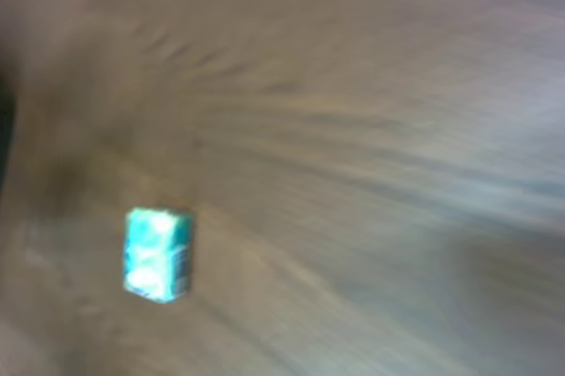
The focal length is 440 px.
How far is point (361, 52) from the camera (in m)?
0.293
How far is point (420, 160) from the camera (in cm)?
27.8
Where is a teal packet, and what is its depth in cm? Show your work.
Location: (158, 228)
Opposite edges: (153, 300), (160, 210)
Span in the image = √((160 - 153)² + (300 - 210)²) = 90 px
True span ≈ 7.8 cm
Distance = focal length · true span / span in the image = 440 · 7.8 / 90 = 38.1 cm
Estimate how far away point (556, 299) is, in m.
0.243
